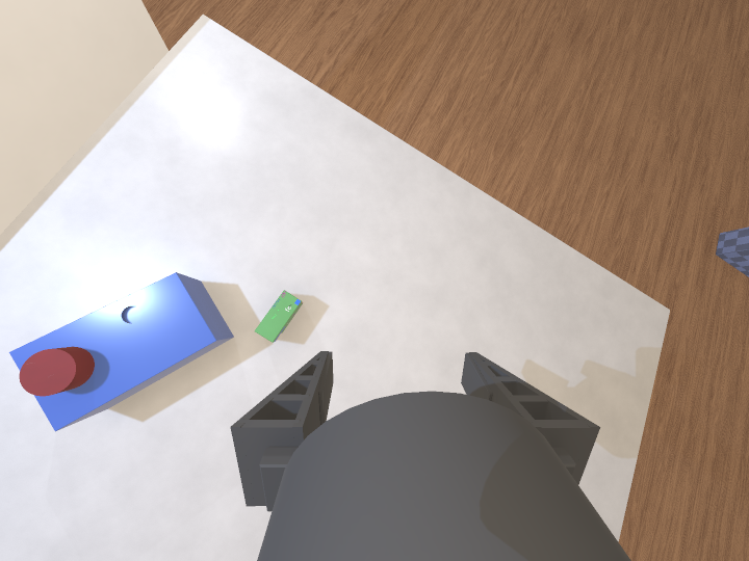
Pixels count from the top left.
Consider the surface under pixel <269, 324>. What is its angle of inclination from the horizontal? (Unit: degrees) 0 degrees.
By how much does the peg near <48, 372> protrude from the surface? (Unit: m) 0.02 metres.
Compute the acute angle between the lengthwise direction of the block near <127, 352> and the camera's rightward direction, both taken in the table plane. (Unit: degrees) 32 degrees.
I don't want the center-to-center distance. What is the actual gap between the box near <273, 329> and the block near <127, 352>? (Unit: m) 0.04 metres.
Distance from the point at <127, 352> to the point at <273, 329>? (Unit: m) 0.15 metres.
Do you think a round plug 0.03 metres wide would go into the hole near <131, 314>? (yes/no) No.
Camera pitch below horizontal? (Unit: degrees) 75 degrees.
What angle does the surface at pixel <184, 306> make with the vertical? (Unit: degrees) 90 degrees.
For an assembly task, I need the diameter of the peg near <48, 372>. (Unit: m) 0.04 metres.
